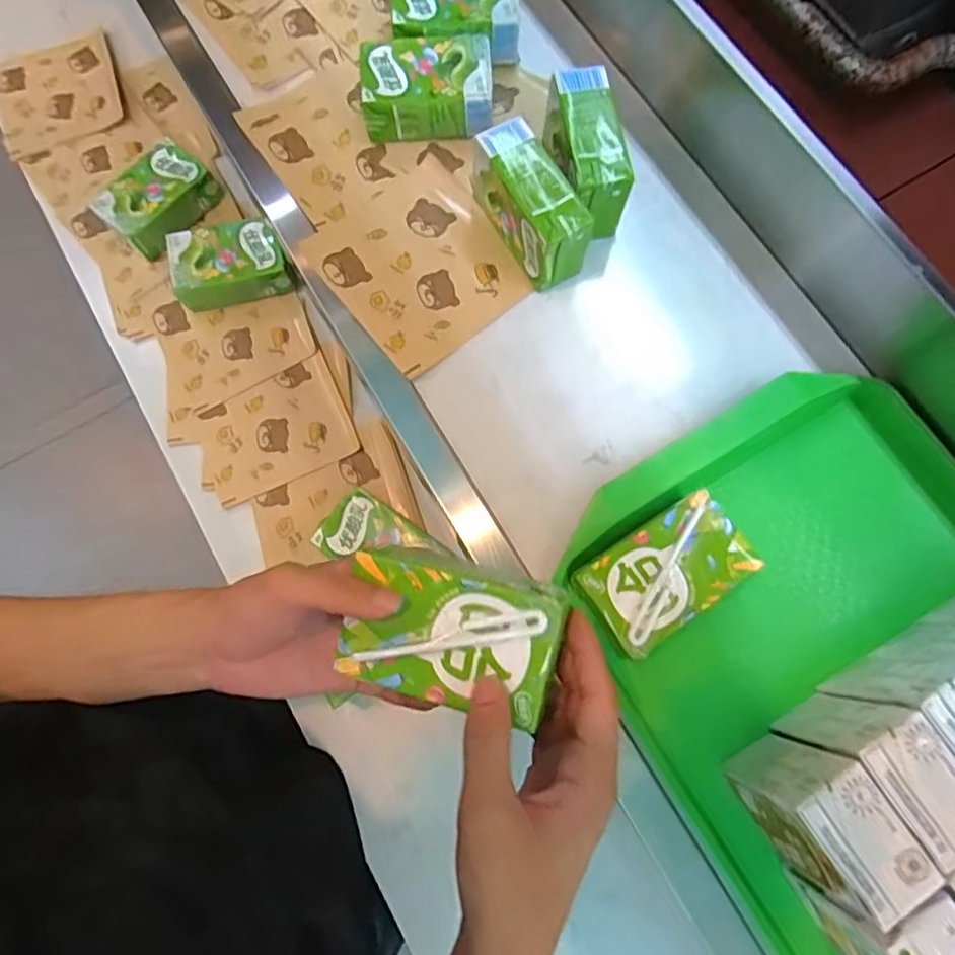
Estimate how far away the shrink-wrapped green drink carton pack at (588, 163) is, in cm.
49.4
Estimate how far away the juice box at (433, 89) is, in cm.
53.4
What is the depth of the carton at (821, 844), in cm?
35.7
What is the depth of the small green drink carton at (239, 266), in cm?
62.9
